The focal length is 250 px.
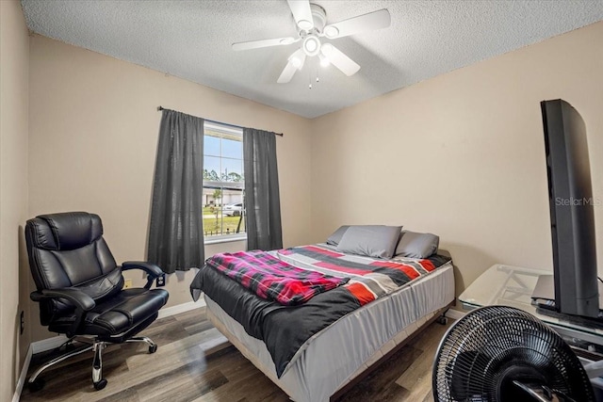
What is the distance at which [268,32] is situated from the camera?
2.01m

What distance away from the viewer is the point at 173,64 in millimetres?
2477

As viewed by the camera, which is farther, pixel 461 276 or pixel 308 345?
pixel 461 276

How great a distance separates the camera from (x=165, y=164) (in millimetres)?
2609

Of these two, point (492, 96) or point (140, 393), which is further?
point (492, 96)

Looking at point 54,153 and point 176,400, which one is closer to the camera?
point 176,400

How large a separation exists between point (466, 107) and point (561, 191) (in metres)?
2.32

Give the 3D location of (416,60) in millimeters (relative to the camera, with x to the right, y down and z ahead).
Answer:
(1118, -1360, 2418)

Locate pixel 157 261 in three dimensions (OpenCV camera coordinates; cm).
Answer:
(-147, 62, 256)

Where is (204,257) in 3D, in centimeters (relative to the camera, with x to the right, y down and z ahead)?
(-114, 67, 294)

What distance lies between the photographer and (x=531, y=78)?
217cm

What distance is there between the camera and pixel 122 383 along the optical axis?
64.3 inches

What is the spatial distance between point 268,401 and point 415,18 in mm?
2779

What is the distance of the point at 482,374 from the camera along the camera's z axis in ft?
1.77

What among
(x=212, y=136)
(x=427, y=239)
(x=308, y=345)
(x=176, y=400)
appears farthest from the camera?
(x=212, y=136)

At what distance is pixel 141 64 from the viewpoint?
249cm

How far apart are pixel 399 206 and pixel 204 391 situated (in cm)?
258

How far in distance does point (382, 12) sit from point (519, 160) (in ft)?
5.96

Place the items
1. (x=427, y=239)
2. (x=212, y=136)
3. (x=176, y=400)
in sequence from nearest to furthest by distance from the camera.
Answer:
(x=176, y=400) → (x=427, y=239) → (x=212, y=136)

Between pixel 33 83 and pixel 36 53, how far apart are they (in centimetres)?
26

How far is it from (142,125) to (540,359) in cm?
312

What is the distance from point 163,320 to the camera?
8.29 feet

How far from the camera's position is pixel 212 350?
2.01 metres
